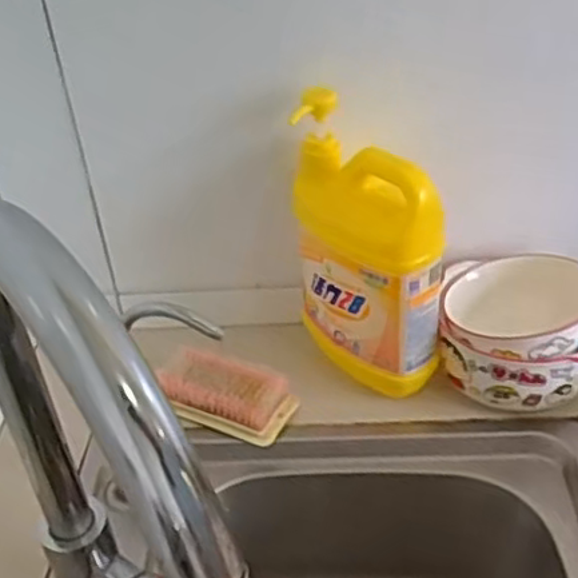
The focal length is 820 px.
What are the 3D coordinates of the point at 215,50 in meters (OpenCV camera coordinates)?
(-0.062, -0.203, 0.707)

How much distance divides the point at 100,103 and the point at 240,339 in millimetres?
270

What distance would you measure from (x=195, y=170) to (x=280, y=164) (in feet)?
0.257

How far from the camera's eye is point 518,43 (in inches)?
28.85

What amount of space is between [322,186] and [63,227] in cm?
25.9

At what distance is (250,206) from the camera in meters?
0.777

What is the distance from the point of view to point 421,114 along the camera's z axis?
0.813m

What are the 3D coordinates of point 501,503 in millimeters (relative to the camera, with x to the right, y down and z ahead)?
(178, 180, 682)

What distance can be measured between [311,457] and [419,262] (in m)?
0.197

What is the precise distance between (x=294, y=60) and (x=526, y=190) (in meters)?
0.315

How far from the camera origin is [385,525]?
0.716 metres

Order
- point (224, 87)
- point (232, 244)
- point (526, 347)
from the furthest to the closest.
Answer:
point (232, 244) > point (224, 87) > point (526, 347)

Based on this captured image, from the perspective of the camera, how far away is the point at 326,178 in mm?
676

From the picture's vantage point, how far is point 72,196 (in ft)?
2.486

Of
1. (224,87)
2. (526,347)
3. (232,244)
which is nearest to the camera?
(526,347)

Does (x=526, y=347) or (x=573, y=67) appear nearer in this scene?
(x=526, y=347)

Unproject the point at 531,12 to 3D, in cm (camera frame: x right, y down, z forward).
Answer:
(20.5, -23.3, 69.9)

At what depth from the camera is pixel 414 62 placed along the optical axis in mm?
752

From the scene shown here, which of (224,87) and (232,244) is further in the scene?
(232,244)

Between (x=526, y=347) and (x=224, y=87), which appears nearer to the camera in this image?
(x=526, y=347)

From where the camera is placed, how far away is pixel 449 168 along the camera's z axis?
88.0 centimetres

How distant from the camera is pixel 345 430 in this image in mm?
715

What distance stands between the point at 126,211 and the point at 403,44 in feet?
0.964
